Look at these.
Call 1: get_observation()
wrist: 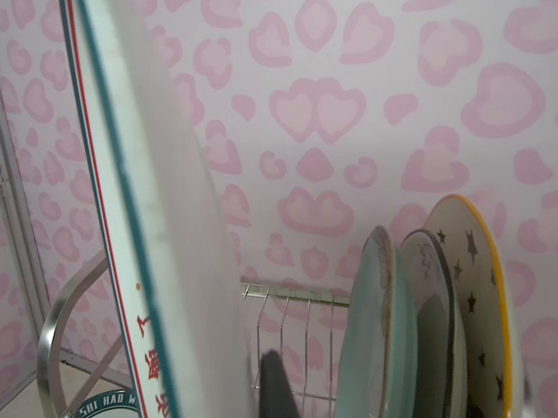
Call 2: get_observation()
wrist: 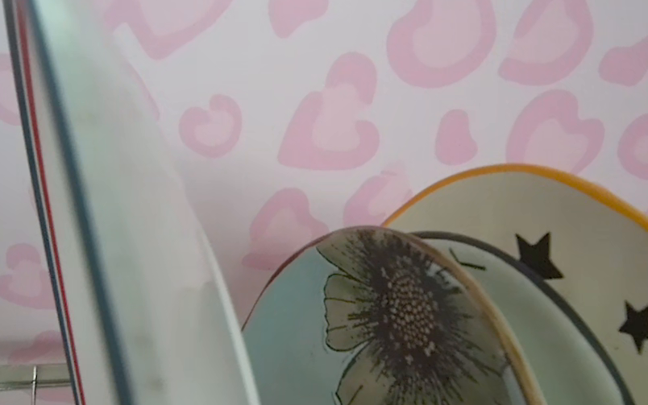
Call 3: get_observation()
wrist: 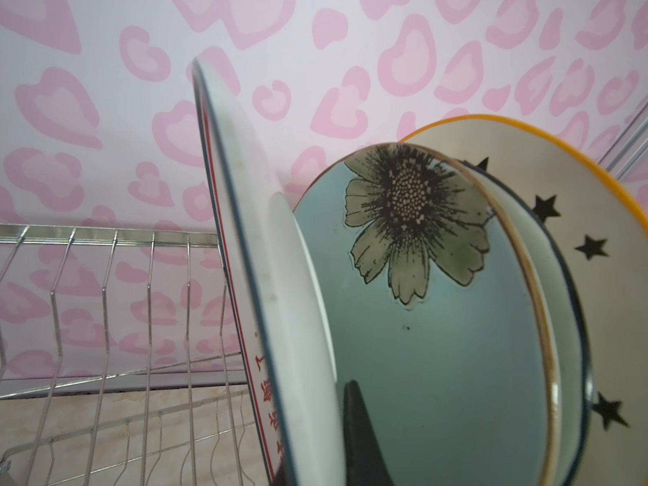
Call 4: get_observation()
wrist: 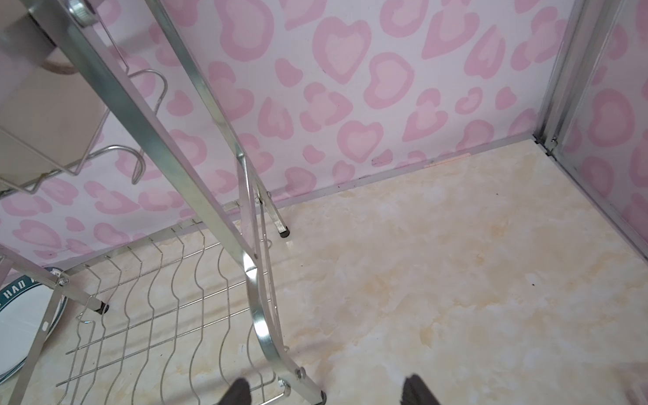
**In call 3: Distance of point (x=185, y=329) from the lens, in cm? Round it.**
43 centimetres

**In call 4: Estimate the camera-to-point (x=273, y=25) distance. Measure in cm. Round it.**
37 centimetres

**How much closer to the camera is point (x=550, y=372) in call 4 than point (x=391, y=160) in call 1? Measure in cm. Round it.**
19 centimetres

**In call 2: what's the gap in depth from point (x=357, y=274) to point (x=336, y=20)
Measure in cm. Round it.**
16 centimetres

